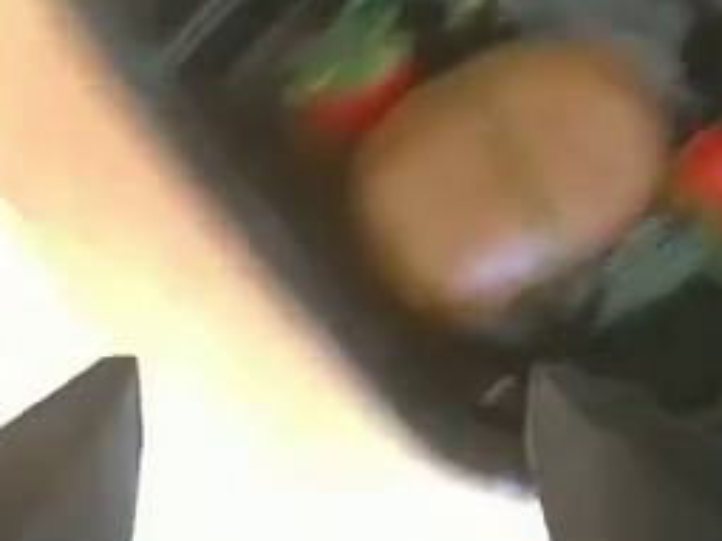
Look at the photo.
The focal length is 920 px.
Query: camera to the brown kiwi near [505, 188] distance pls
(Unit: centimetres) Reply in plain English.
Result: The distance between the lens and the brown kiwi near [505, 188] is 18.7 centimeters.
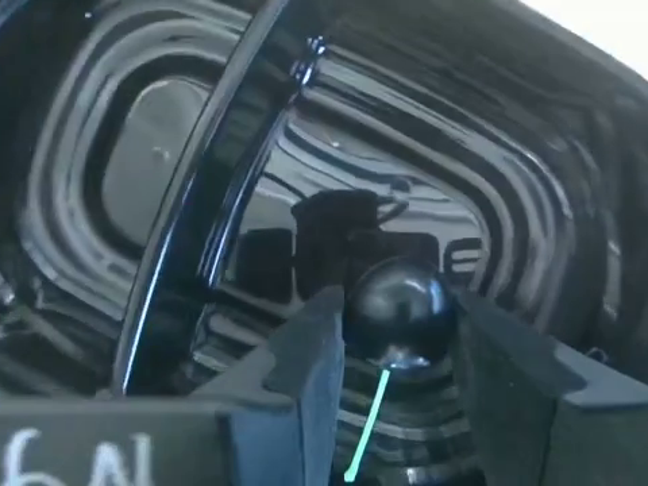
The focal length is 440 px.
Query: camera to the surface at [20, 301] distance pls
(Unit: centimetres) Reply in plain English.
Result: The distance between the lens and the surface at [20, 301] is 15.3 centimeters.
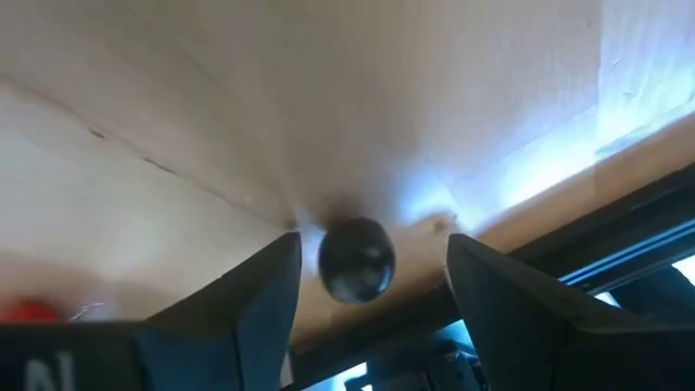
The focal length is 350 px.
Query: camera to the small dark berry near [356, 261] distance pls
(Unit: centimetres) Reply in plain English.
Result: The distance between the lens and the small dark berry near [356, 261] is 9.6 centimeters.
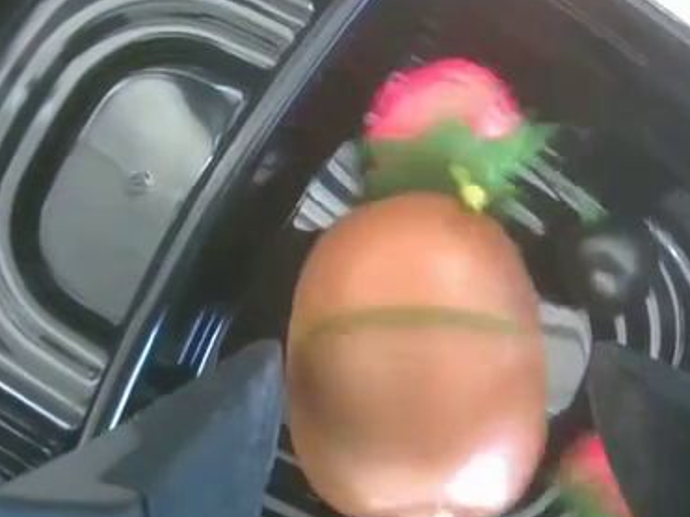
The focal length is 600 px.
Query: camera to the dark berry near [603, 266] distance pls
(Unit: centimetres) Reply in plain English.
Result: The distance between the lens and the dark berry near [603, 266] is 14.6 centimeters.
